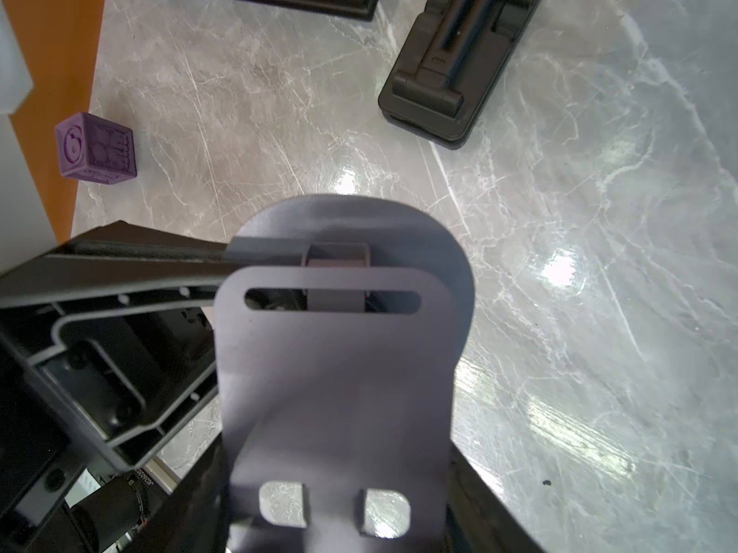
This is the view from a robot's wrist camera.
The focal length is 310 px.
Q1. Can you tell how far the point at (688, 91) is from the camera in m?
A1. 0.205

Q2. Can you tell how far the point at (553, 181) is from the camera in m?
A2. 0.228

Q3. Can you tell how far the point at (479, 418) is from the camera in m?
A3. 0.256

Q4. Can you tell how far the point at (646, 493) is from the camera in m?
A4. 0.229

